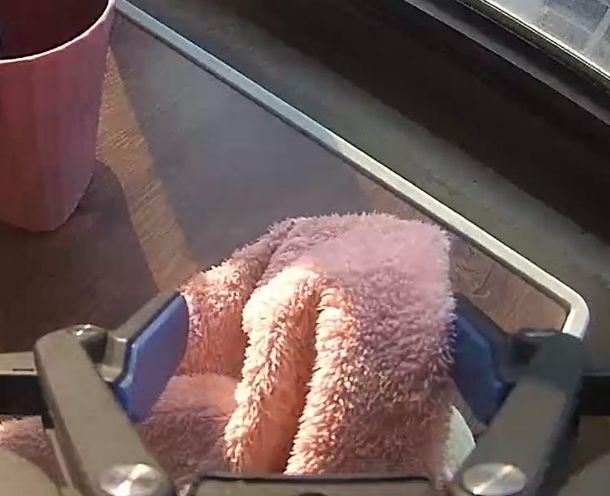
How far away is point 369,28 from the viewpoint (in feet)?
1.072

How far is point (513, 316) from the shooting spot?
263 mm

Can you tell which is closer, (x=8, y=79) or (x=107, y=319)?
(x=8, y=79)

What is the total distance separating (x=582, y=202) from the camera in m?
0.320

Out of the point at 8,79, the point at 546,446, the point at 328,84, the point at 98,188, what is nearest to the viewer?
the point at 546,446

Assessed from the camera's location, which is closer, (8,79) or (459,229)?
(8,79)

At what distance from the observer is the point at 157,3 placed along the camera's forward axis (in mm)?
340

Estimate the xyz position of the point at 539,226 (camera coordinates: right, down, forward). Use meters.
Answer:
(0.128, -0.010, 0.320)

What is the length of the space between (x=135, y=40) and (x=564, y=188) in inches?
9.76

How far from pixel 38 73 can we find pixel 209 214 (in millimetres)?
108

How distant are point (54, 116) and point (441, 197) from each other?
0.663 ft

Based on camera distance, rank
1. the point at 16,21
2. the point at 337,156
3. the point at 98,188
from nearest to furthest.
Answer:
the point at 16,21, the point at 98,188, the point at 337,156

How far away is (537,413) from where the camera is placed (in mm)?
72

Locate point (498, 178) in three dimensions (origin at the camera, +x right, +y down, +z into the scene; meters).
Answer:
(0.108, -0.037, 0.331)

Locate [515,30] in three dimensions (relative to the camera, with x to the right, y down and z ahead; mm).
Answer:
(118, -120, 315)

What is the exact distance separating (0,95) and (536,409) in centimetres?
16.7

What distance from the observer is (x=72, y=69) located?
175mm

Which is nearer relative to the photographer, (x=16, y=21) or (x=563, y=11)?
(x=16, y=21)

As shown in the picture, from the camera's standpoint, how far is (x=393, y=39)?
1.063 feet

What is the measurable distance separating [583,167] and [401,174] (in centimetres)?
10.3

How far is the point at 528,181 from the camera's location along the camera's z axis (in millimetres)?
329

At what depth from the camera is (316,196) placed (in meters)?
0.277

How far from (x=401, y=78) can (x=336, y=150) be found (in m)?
0.072
